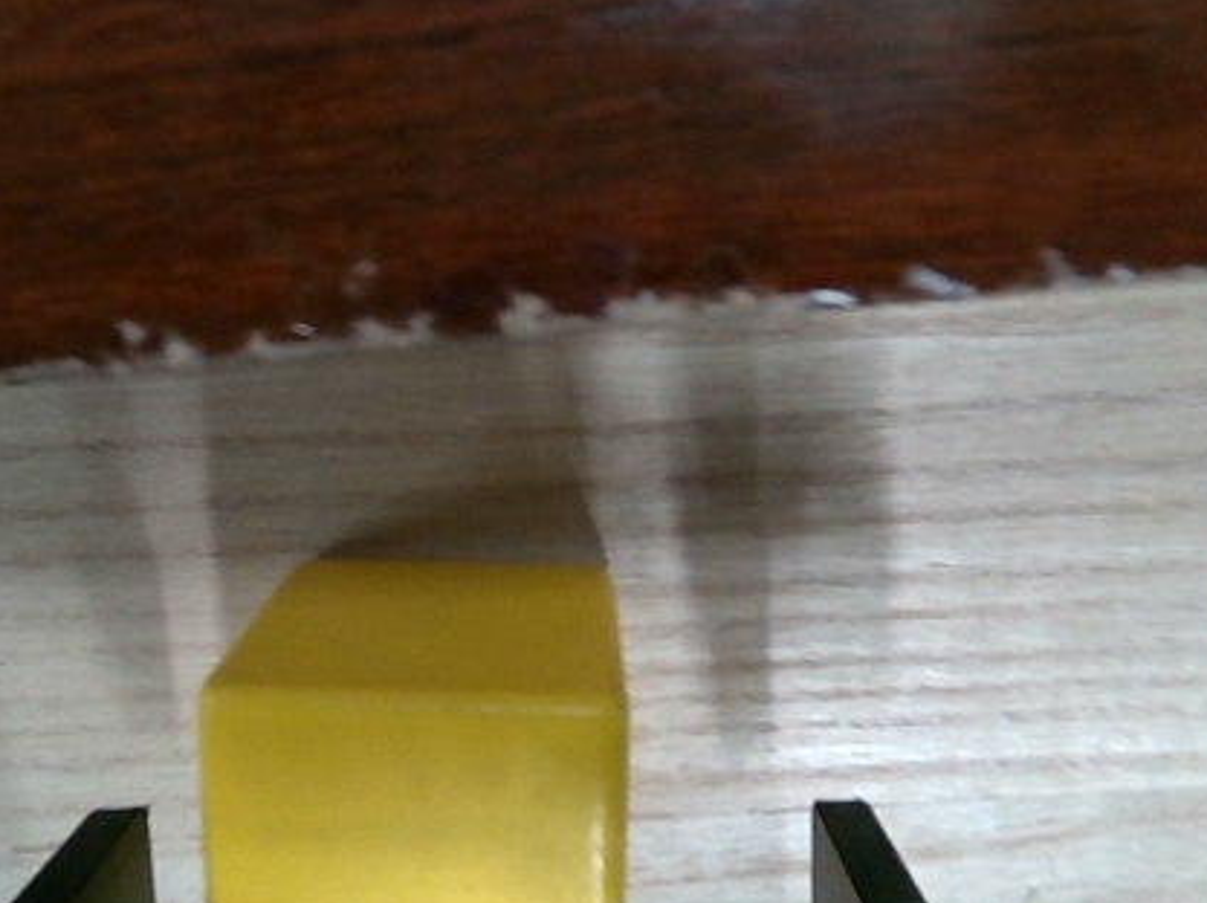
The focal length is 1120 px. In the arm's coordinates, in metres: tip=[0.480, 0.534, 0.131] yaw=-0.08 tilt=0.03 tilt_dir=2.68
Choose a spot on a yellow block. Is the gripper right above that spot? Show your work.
Yellow block: at (412, 811)
Going straight down, the gripper lands at: (483, 823)
Error right in the picture ≈ -0.005 m
Error up in the picture ≈ 0.019 m
Picture right, in the arm's axes = (cos(yaw), sin(yaw)) = (cos(-0.08), sin(-0.08)) = (0.997, -0.080)
Picture up, in the arm's axes = (-sin(yaw), cos(yaw)) = (0.080, 0.997)
Move = error right × picture right + error up × picture up = -0.005 × (0.997, -0.080) + 0.019 × (0.080, 0.997) = (-0.003, 0.019) m
New position = tip + move = (0.480, 0.534) + (-0.003, 0.019) = (0.477, 0.553) m
Distance to move = √((-0.003)² + 0.019²) = 0.019 m
Lined up (within 0.02 m)? 0.019 < 0.02, so yes
